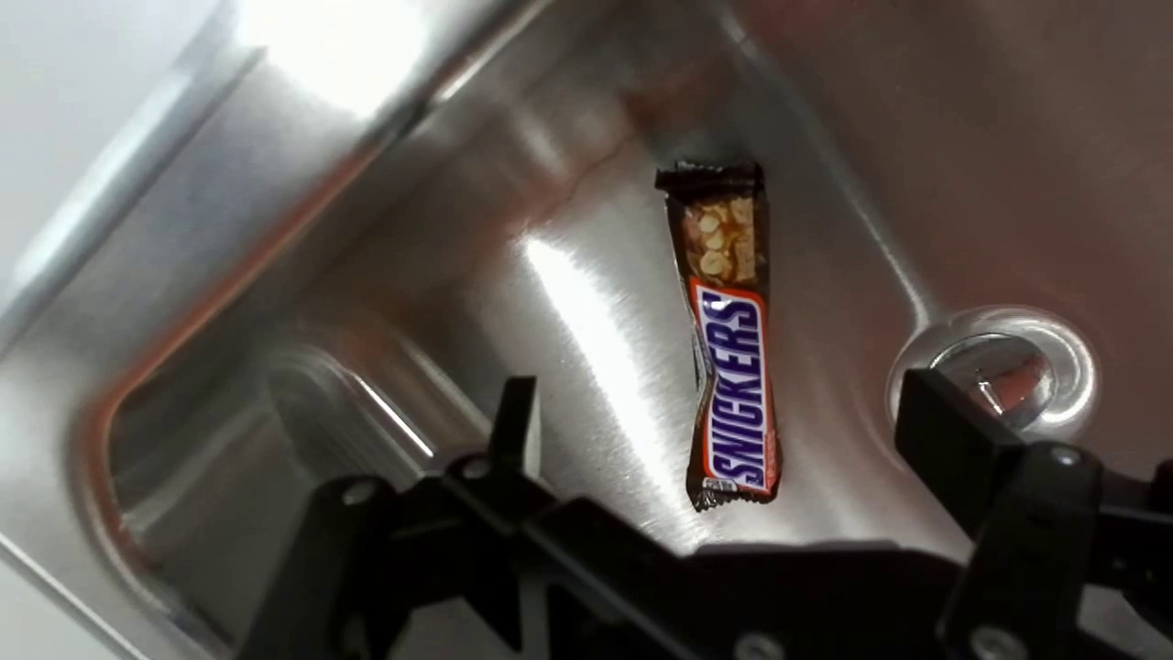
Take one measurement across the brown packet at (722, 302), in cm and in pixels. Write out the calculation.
Real size: about 12.0 cm
Edge pixels: (708, 166), (742, 498)
Size in the image = sqrt((742 - 708)^2 + (498 - 166)^2) = 334 px
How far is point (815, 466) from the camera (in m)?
0.27
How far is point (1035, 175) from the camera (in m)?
0.21
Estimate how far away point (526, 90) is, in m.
0.22
